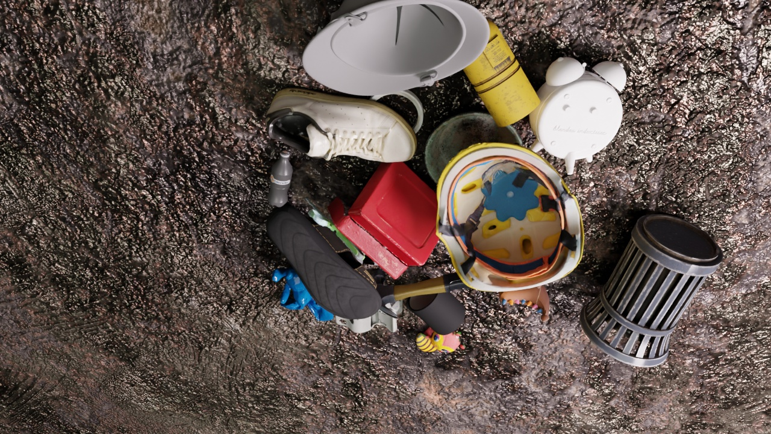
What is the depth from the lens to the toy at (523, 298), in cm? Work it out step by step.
Opposite edges: (499, 297), (549, 297)
Real span parallel to the image plane ≈ 9.5 cm
Span in the image = 549 - 499 = 50 px
Focal length ≈ 550 px
Distance from the camera = focal length * real span / span in the image = 550 * 9.5 / 50 = 104.5 cm
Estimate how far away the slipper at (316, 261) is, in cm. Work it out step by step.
Opposite edges: (276, 208), (364, 318)
Real span parallel to the image plane ≈ 26.3 cm
Span in the image = sqrt((364 - 276)^2 + (318 - 208)^2) = 141 px
Distance from the camera = focal length * real span / span in the image = 550 * 26.3 / 141 = 102.6 cm
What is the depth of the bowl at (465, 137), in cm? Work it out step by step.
Opposite edges: (425, 166), (513, 127)
Real span parallel to the image plane ≈ 15.6 cm
Span in the image = sqrt((513 - 425)^2 + (166 - 127)^2) = 96 px
Distance from the camera = focal length * real span / span in the image = 550 * 15.6 / 96 = 89.4 cm
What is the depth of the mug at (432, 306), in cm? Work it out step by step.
Opposite edges: (414, 313), (462, 282)
Real span parallel to the image plane ≈ 11.5 cm
Span in the image = sqrt((462 - 414)^2 + (313 - 282)^2) = 57 px
Distance from the camera = focal length * real span / span in the image = 550 * 11.5 / 57 = 111.0 cm
